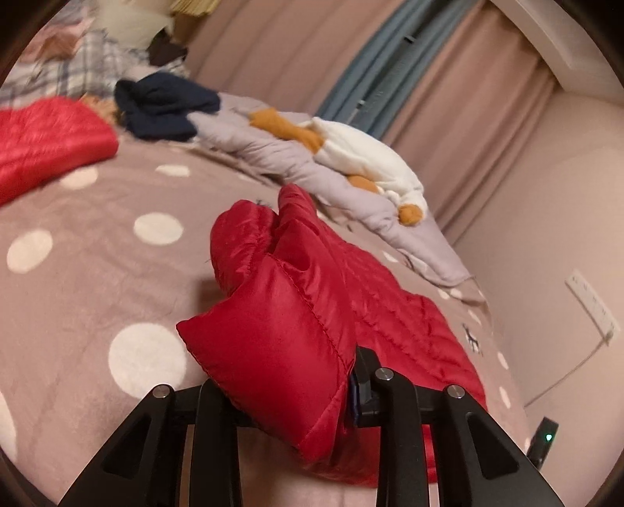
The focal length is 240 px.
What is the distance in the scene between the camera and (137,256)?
221 mm

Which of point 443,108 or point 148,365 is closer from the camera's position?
point 148,365

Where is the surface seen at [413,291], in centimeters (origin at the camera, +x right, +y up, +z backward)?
(24.3, -5.5, -53.8)

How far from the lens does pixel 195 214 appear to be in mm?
334

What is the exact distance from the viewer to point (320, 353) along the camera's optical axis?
0.075 meters

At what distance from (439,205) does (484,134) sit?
2.042 feet

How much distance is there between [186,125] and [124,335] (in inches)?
22.56

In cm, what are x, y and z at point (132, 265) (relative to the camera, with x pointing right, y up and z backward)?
(-19.5, 0.4, -21.0)

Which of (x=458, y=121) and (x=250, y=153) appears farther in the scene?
(x=458, y=121)

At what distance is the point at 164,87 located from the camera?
1.409 feet

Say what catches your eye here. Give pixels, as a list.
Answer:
- red jacket (296, 312)

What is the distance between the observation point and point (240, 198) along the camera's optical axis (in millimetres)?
440

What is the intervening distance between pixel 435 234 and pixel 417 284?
532mm

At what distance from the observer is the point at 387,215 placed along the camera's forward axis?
0.667m

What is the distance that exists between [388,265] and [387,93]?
3.677ft

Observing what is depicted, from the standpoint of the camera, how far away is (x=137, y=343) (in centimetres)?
16.0

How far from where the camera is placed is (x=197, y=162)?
1.517ft

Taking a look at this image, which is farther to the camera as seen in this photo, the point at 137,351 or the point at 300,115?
the point at 300,115
